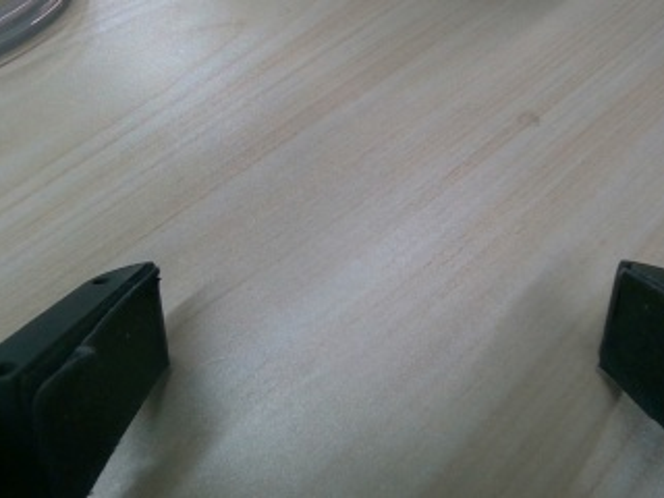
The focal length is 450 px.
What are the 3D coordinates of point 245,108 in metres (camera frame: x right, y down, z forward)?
(-0.025, -0.040, 0.130)

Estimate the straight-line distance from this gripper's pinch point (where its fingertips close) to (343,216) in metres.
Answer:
0.018

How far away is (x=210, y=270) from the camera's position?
0.355ft

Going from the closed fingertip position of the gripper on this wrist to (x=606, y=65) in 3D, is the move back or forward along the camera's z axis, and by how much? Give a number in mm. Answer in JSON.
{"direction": "forward", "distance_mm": 23}

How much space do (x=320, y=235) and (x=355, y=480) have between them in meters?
0.055

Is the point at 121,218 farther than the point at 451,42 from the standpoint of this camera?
No

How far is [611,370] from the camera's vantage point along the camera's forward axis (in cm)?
9.4

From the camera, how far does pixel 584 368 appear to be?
0.320 feet

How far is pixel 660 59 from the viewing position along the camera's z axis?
0.451ft

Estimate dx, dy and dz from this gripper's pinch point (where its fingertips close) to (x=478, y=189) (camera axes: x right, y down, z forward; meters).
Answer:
(0.027, -0.023, 0.004)

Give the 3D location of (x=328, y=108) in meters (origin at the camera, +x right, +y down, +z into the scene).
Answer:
(-0.001, -0.040, 0.130)

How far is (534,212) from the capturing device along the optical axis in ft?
0.375

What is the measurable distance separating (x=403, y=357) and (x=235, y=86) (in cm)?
9.2

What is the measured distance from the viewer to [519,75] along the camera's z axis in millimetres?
135

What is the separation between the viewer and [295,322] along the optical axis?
10.2 cm

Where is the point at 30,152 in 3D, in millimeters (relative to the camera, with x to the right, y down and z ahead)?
(-82, -26, 123)

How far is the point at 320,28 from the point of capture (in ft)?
0.474

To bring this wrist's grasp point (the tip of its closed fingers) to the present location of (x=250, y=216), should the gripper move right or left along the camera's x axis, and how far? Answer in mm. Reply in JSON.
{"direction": "left", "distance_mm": 32}

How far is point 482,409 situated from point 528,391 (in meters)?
0.011

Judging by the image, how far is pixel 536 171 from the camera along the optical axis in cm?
12.0

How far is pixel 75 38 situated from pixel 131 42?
0.059 ft

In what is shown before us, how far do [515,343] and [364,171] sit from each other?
0.186 ft

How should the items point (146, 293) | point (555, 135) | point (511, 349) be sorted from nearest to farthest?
point (146, 293), point (511, 349), point (555, 135)

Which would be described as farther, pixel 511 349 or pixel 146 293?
pixel 511 349

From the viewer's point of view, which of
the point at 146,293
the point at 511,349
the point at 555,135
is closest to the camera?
the point at 146,293

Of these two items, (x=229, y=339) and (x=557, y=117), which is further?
(x=557, y=117)
